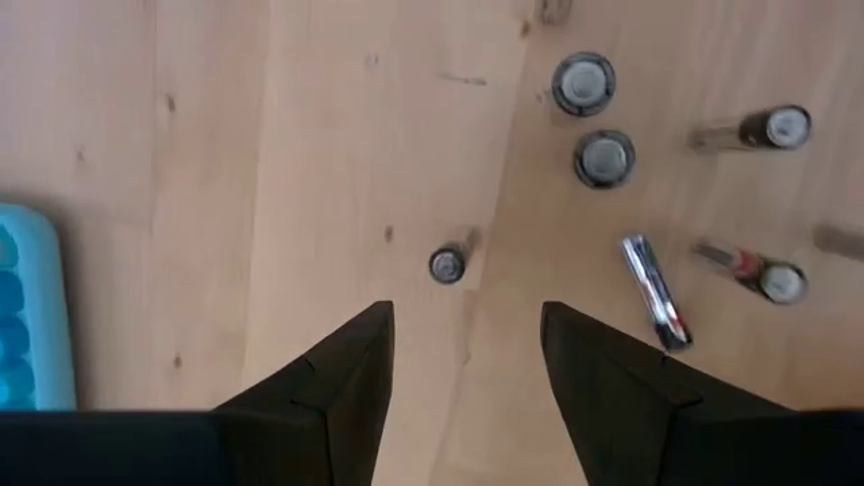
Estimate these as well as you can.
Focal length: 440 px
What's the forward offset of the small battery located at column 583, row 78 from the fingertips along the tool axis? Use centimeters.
0.8 centimeters
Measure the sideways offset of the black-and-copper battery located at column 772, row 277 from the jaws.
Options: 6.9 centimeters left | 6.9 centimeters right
6.9 centimeters right
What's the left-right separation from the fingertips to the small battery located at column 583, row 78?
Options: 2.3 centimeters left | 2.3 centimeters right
2.3 centimeters right
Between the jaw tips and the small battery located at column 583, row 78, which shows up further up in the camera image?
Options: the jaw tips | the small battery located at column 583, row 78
the small battery located at column 583, row 78
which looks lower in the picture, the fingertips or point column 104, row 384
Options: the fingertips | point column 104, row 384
point column 104, row 384
